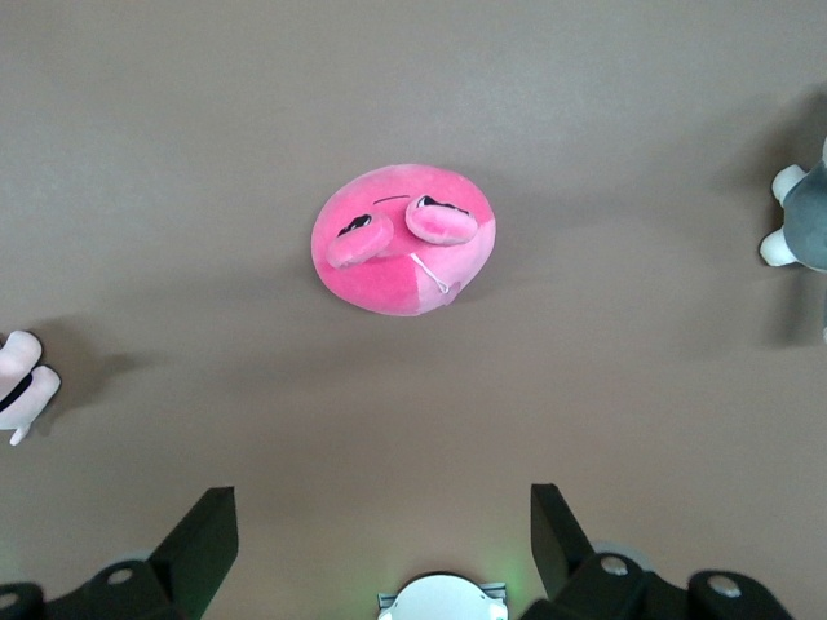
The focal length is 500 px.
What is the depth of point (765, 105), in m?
0.538
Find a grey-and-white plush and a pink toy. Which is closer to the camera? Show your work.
Grey-and-white plush: pixel (808, 220), depth ≈ 50.0 cm
Pink toy: pixel (403, 238), depth ≈ 44.0 cm
Depths: 44.0 < 50.0
Closer: pink toy
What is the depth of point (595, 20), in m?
0.523
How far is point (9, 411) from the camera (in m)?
0.596
